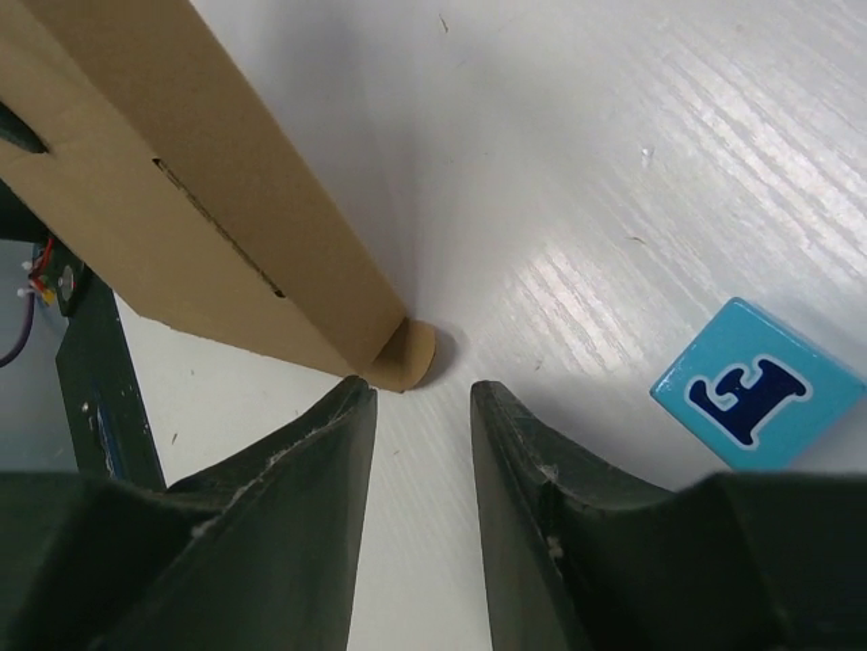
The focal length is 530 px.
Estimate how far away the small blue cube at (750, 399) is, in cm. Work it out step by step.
True size: about 2.9 cm
Edges: (709, 446), (803, 339)
Size in the image = sqrt((803 - 709)^2 + (446 - 339)^2) = 142 px
Distance = focal length * true size / size in the image = 530 * 2.9 / 142 = 10.8 cm
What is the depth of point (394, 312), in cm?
19.1
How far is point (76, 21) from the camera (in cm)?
11.1
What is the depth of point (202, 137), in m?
0.13
